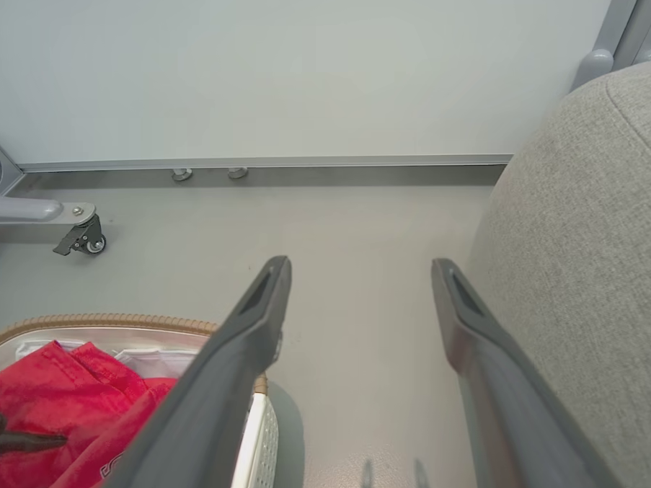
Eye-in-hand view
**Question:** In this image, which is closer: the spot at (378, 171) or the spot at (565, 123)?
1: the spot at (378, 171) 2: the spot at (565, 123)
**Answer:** 2

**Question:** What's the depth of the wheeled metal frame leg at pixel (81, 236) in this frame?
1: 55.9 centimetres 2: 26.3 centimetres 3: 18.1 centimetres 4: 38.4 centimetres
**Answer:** 1

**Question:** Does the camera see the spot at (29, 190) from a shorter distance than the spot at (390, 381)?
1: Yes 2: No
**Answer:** 2

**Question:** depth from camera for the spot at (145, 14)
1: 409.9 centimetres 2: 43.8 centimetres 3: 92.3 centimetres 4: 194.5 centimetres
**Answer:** 2

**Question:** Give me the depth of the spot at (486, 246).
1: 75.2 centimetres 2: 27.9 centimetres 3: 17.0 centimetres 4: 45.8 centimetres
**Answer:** 2

